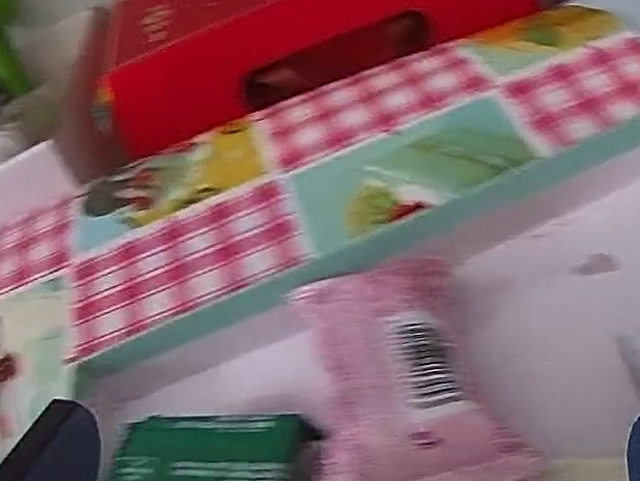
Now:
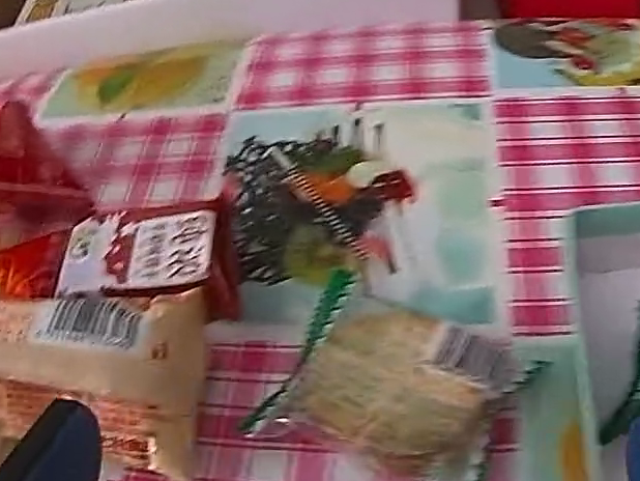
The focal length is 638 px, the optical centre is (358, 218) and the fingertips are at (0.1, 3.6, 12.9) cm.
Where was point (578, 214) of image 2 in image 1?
[87, 362]
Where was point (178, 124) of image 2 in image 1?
out of view
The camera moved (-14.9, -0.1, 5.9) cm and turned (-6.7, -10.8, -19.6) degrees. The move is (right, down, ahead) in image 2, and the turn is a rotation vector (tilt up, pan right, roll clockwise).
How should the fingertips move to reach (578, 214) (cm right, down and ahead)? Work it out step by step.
Match in image 1: (87, 362)
Lens distortion: too large to triangulate
Depth by eye ≈ 20.4 cm
Right of the camera ≈ 7.3 cm
Down from the camera ≈ -0.2 cm
Offset = (right, down, depth) − fingertips = (7.3, -0.2, 20.4) − (0.1, 3.6, 12.9) = (7.2, -3.8, 7.5) cm
Would closing now pinch that exact spot? no
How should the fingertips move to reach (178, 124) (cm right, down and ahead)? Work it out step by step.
Match in image 1: out of view, so can't triangulate
Depth by eye ≈ 30.6 cm
Right of the camera ≈ -8.9 cm
Down from the camera ≈ -4.7 cm
Offset = (right, down, depth) − fingertips = (-8.9, -4.7, 30.6) − (0.1, 3.6, 12.9) = (-9.0, -8.3, 17.7) cm
Would closing now pinch that exact spot? no
